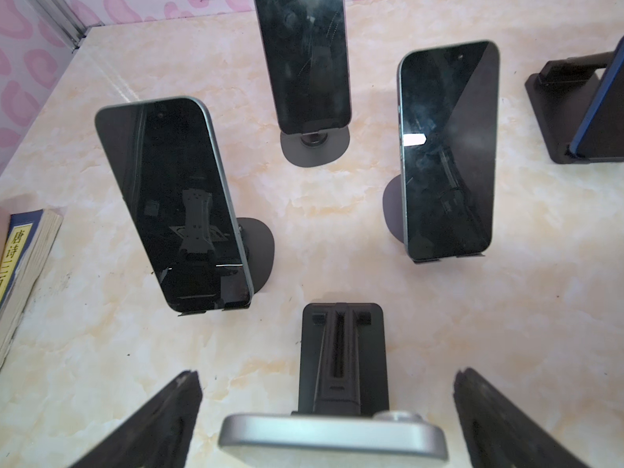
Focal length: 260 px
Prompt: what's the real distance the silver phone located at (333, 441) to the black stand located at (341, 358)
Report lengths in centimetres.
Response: Roughly 10.4 cm.

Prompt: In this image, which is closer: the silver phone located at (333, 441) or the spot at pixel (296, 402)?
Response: The silver phone located at (333, 441).

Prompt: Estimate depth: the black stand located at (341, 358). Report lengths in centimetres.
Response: Roughly 17.4 cm.

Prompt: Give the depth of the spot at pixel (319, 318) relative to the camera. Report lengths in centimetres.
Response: Roughly 21.4 cm.

